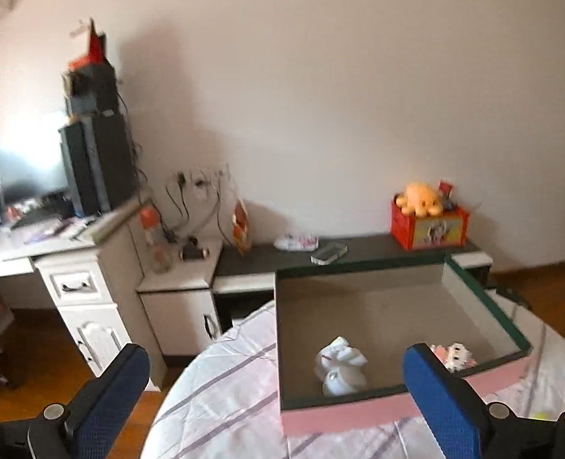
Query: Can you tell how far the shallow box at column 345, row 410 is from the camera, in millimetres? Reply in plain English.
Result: The z-distance from the camera to the shallow box at column 345, row 410 is 230mm.
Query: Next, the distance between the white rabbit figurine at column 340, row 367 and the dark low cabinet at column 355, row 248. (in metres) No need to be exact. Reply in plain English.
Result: The distance from the white rabbit figurine at column 340, row 367 to the dark low cabinet at column 355, row 248 is 1.05m.
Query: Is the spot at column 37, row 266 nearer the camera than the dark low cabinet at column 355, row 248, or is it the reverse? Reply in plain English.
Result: Comparing how far the spot at column 37, row 266 and the dark low cabinet at column 355, row 248 are from the camera, the nearer is the spot at column 37, row 266.
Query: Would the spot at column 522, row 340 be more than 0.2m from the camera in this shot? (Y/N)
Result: Y
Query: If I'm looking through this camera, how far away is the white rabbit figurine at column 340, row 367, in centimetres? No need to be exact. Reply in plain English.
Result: In this image, the depth of the white rabbit figurine at column 340, row 367 is roughly 27cm.
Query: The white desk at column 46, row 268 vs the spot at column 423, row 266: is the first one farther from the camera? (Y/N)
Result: Y
